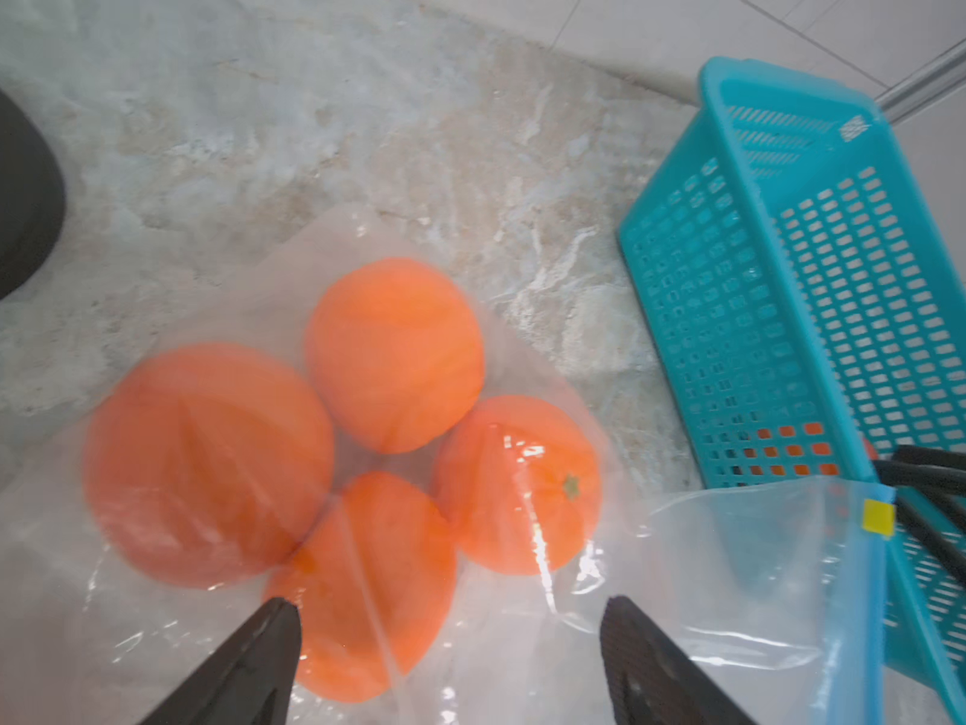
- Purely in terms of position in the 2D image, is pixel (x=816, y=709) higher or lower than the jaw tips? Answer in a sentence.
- In the 2D image, pixel (x=816, y=709) appears lower than the jaw tips.
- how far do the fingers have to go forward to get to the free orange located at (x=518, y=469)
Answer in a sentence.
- The forward distance from the fingertips along the tool axis to the free orange located at (x=518, y=469) is 66 mm.
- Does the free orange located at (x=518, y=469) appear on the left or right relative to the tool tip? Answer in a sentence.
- The free orange located at (x=518, y=469) is positioned to the gripper's right.
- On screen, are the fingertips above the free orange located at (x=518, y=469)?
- No.
